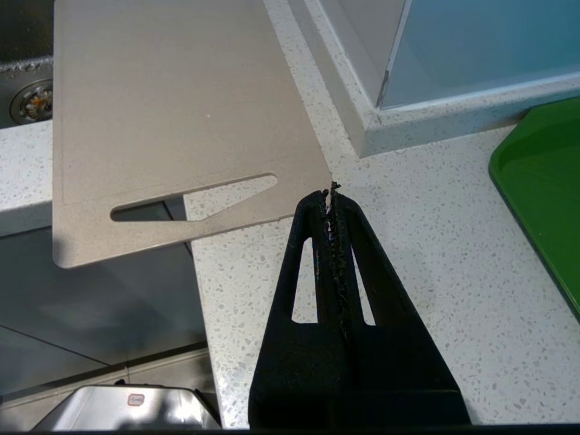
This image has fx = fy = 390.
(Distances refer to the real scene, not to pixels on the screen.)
| the point at [233, 45] distance from the point at [404, 242] | 29cm |
| the point at [546, 370] depth (from camera) | 29cm |
| the point at [404, 242] distance from lens | 34cm |
| estimated 3D distance, the point at [215, 309] to the point at [546, 370] | 26cm |
